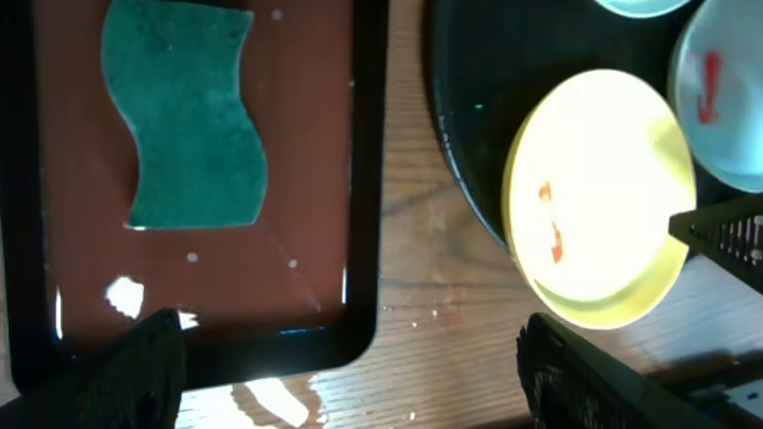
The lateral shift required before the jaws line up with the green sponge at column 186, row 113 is 8.6 centimeters left.
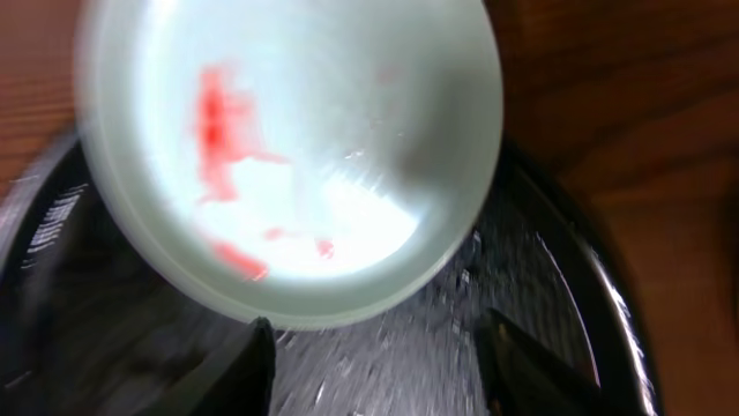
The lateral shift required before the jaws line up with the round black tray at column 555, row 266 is 8.4 centimeters right.
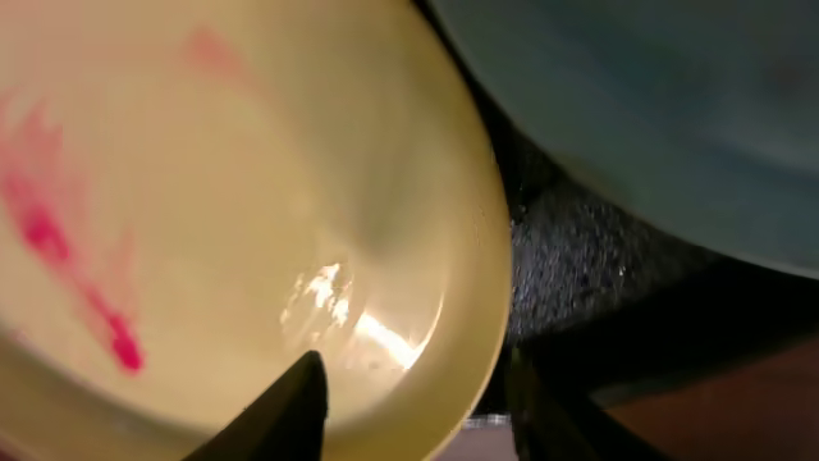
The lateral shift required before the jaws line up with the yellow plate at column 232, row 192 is 4.8 centimeters left.
